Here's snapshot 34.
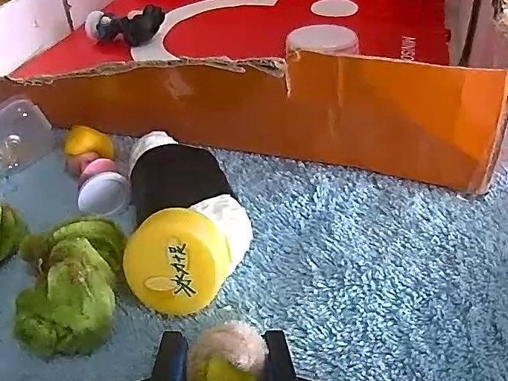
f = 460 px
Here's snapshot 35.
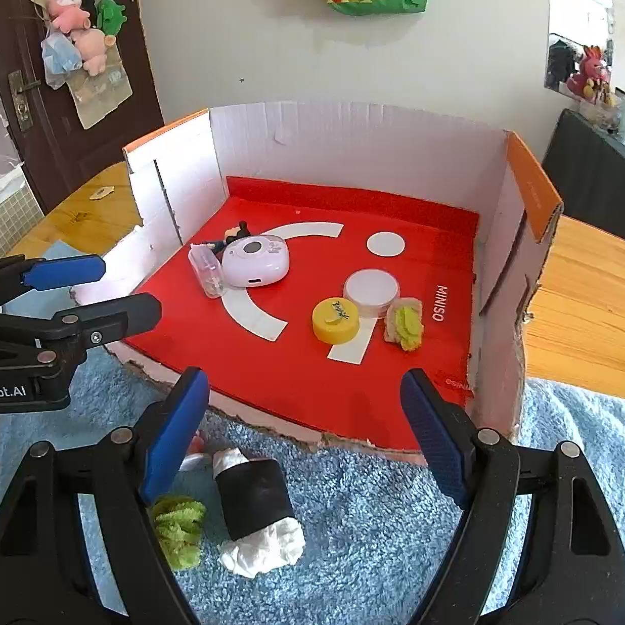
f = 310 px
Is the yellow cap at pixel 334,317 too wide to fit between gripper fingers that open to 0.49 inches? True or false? true
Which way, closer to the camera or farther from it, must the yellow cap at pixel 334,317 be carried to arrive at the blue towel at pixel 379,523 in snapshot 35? closer
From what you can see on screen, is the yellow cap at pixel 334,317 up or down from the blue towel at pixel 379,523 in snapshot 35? up
